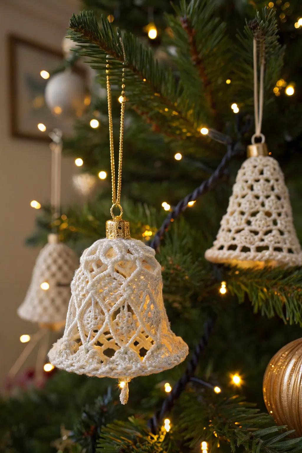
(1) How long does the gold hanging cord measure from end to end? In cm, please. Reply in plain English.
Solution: My estimate is 8.8 cm.
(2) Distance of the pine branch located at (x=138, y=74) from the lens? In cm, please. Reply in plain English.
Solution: Around 30.2 cm.
